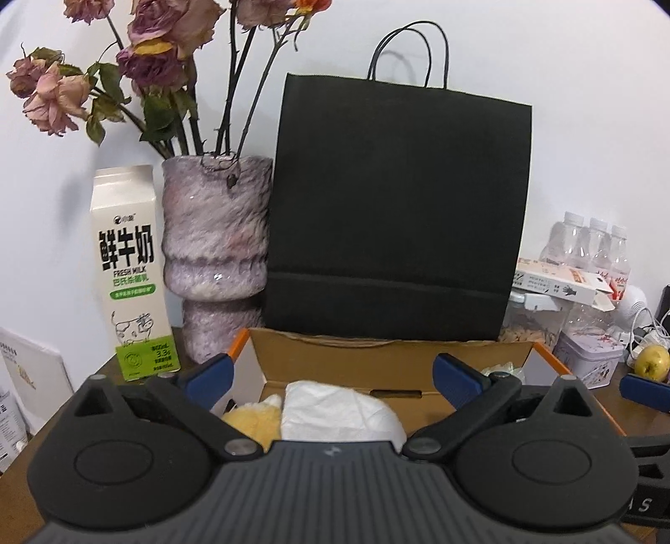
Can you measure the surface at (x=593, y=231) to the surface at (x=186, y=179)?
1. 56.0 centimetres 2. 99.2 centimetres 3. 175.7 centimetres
1

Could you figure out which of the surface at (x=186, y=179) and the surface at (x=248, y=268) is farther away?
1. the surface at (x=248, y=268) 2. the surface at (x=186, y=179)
1

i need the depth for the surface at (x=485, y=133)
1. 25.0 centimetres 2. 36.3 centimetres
1

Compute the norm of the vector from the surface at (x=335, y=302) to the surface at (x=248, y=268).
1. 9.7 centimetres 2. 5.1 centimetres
1

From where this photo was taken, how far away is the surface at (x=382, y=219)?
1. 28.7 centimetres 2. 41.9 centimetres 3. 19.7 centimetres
1

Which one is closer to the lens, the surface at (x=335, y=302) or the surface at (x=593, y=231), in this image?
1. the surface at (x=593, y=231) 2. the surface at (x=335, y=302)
2

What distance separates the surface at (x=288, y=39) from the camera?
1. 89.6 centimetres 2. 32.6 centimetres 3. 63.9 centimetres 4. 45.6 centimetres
2

